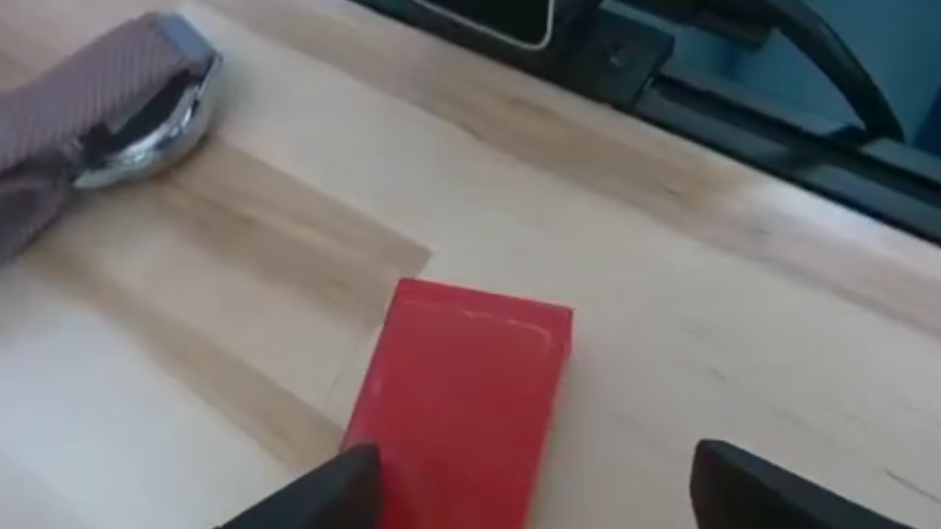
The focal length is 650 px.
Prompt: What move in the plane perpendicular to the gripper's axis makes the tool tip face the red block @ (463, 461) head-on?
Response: left by 1.4 cm and up by 0.2 cm

